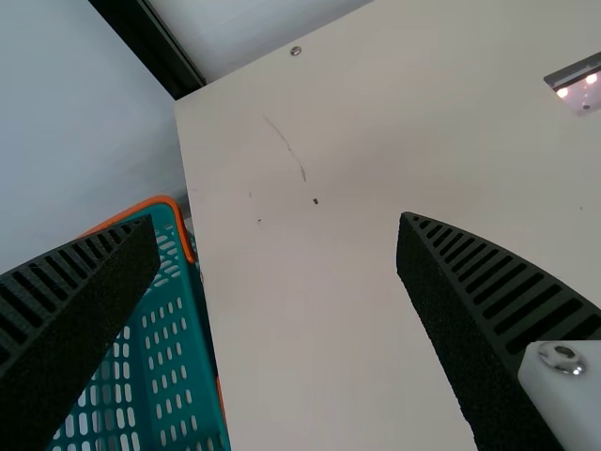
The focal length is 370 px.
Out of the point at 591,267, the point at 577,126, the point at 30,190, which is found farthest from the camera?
the point at 30,190

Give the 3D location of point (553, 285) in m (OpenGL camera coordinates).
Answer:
(0.056, -0.014, -0.080)

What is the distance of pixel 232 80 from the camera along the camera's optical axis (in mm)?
453

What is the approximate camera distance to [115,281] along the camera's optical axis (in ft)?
0.336

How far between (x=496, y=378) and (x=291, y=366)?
0.242 meters

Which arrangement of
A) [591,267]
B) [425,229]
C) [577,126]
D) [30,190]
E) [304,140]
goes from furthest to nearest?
[30,190] > [304,140] > [577,126] > [591,267] > [425,229]

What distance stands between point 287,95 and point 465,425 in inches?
13.71

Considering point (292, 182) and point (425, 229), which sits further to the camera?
point (292, 182)

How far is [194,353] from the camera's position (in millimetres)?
566

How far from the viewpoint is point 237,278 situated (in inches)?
13.36

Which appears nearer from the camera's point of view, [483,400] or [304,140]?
[483,400]

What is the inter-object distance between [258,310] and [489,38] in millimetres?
346

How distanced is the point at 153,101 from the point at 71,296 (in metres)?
0.487

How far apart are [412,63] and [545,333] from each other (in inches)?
14.22

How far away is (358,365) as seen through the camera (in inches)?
10.94

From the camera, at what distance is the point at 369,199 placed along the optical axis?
13.00 inches

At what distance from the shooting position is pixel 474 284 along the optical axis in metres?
0.088

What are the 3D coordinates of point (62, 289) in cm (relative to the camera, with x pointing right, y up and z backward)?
(-5.7, -1.7, -8.7)

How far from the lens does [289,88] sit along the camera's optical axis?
415 millimetres

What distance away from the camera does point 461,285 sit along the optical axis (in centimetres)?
8.7

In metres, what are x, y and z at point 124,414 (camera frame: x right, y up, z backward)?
(-0.249, -0.276, -0.513)

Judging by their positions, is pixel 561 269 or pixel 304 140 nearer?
pixel 561 269

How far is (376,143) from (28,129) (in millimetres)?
461
